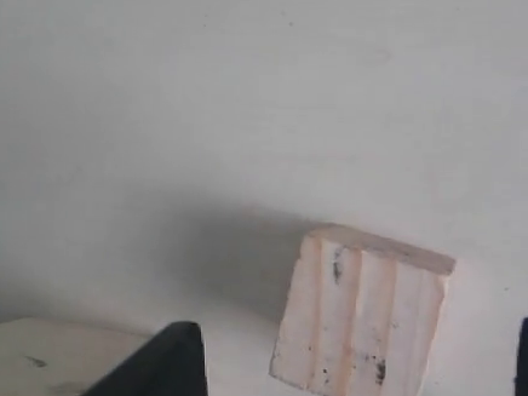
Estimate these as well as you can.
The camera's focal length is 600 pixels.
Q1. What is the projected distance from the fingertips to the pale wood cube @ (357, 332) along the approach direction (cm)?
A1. 6.2

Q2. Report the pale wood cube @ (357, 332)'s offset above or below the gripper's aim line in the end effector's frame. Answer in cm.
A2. down by 3.3

